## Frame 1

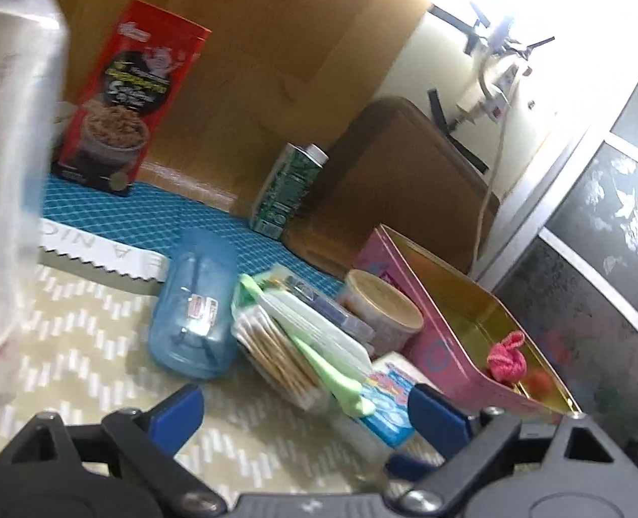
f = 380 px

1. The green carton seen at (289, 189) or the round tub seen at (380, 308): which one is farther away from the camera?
the green carton
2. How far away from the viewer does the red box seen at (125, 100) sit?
about 291 millimeters
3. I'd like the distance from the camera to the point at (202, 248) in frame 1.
about 269 millimeters
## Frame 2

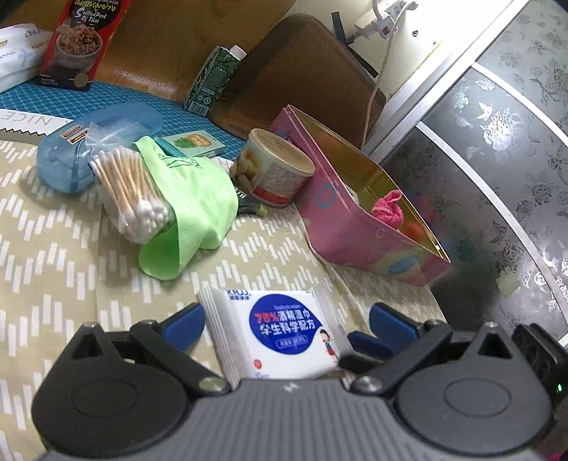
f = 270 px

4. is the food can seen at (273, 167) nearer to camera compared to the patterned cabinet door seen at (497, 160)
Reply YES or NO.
YES
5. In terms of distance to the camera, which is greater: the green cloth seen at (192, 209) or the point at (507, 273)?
the point at (507, 273)
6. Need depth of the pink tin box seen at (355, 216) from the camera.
about 249 millimeters
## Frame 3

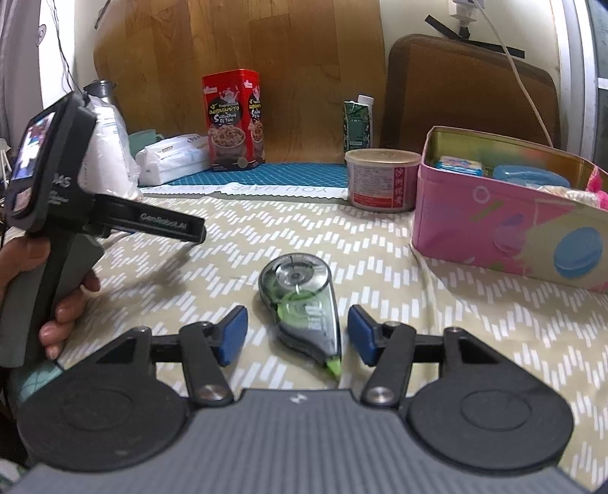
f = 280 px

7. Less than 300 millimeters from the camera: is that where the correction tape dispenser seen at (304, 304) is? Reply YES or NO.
YES
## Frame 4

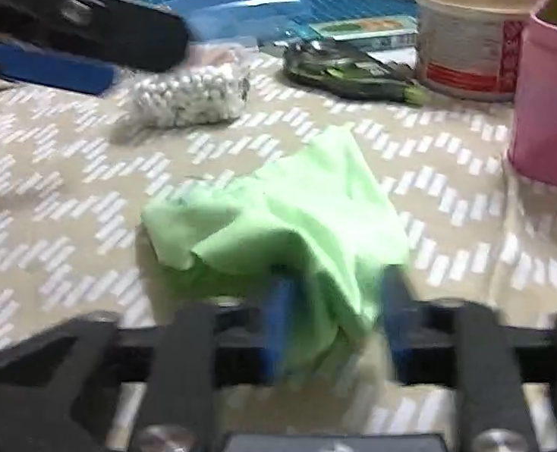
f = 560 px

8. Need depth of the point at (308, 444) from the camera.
about 62 millimeters
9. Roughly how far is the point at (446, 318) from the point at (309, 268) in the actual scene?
about 38 millimeters
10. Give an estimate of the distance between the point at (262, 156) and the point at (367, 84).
about 81 millimeters
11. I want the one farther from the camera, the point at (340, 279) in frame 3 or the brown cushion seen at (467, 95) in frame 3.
the brown cushion seen at (467, 95) in frame 3
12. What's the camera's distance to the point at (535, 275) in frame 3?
about 163 millimeters
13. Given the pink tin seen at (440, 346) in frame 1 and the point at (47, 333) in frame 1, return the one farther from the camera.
the pink tin seen at (440, 346) in frame 1
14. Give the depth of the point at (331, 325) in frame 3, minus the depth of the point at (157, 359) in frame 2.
63 millimeters
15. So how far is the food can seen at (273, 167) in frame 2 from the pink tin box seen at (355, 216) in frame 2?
about 93 millimeters
